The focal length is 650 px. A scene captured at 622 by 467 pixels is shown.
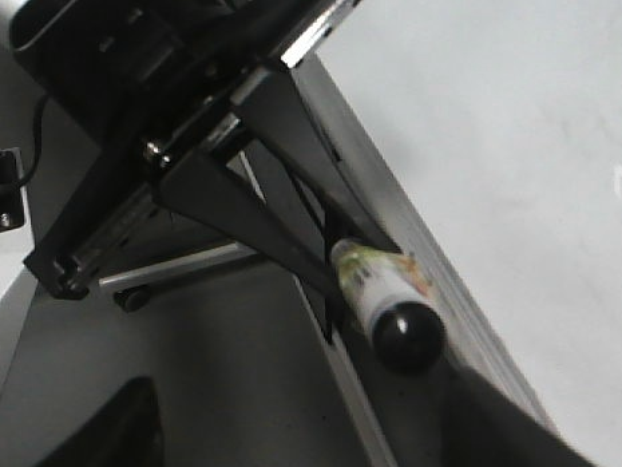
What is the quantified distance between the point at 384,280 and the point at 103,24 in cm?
11.7

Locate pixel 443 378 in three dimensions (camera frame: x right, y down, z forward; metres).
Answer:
(0.068, 0.074, 0.335)

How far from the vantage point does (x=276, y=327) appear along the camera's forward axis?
1306 millimetres

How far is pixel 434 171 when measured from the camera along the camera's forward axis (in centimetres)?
31.2

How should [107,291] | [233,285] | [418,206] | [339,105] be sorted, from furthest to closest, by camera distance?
1. [233,285]
2. [107,291]
3. [339,105]
4. [418,206]

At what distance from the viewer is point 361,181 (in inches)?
13.62

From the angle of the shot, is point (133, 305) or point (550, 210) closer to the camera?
point (550, 210)

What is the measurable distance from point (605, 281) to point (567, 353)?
0.098 ft

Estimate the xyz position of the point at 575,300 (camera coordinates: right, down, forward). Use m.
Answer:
(0.100, 0.025, 0.248)

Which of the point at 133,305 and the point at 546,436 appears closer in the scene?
the point at 546,436

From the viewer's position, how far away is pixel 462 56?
31.7cm

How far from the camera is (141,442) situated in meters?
0.096

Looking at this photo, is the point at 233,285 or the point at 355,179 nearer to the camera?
the point at 355,179

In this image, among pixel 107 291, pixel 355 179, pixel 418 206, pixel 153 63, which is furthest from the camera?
pixel 107 291

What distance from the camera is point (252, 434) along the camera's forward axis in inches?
45.86

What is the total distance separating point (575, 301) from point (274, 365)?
1041mm

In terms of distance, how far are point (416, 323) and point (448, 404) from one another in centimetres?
3.1

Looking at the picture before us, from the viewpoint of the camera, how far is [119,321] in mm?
1319

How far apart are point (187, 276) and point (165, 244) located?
0.345 feet

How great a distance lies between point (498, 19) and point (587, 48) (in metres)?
0.051

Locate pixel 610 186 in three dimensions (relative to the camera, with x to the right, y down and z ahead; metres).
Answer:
(0.113, -0.018, 0.249)

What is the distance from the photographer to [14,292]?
16.91 inches

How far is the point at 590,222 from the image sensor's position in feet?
0.825
